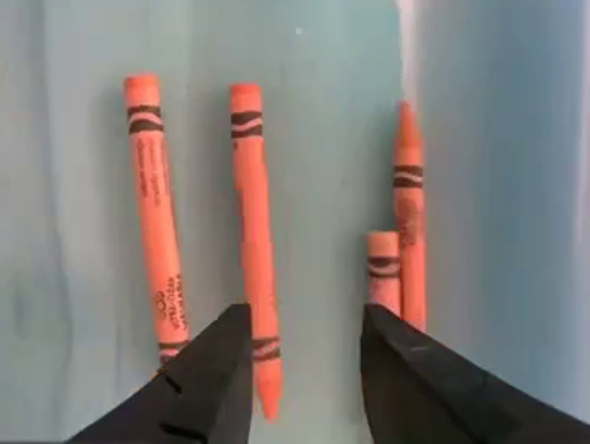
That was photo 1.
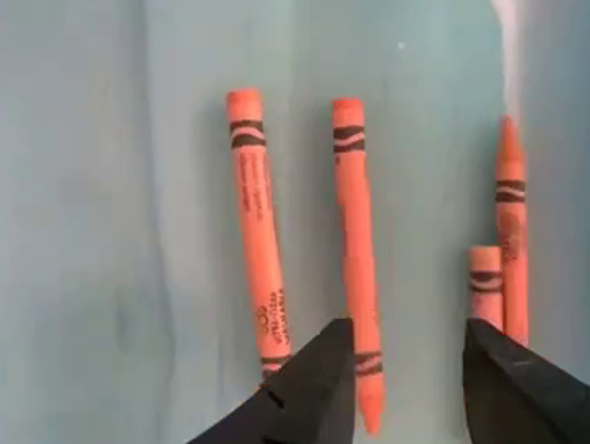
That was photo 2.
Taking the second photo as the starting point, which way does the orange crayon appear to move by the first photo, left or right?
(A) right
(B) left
(B)
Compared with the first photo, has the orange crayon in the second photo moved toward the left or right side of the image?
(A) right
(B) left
(A)
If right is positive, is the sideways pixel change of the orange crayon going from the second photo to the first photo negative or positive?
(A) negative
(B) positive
(A)
